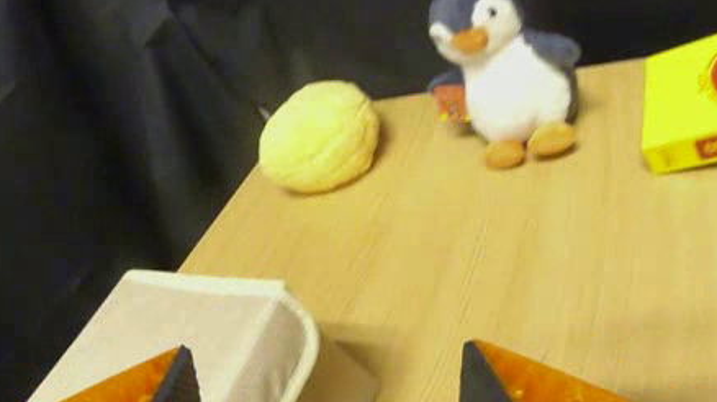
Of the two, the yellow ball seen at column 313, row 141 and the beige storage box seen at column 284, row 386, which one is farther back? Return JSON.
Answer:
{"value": "yellow ball"}
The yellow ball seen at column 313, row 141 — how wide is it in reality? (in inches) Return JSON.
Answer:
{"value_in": 5.9}
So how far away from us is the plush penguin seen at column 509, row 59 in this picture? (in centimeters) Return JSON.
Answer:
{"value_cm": 55.5}
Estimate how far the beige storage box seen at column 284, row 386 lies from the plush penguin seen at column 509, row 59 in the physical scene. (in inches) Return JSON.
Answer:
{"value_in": 17.2}
